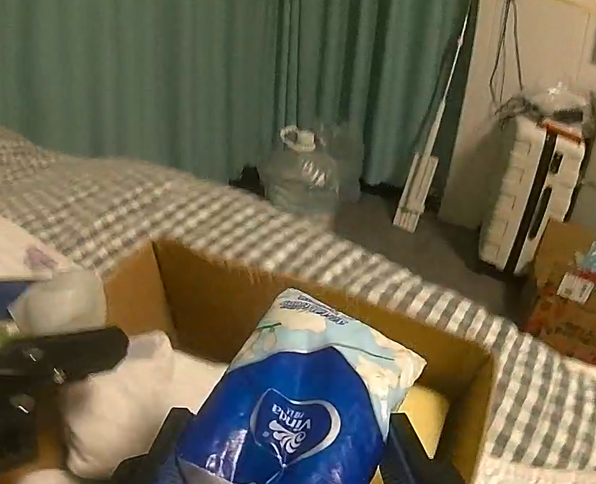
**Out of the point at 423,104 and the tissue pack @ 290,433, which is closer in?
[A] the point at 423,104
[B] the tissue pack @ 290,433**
B

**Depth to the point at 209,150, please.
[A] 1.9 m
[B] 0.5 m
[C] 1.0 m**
A

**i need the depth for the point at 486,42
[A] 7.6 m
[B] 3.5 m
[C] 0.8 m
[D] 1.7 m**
D

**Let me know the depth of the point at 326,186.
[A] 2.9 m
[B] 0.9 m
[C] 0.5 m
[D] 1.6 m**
D

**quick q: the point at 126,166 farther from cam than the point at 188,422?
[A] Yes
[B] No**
A

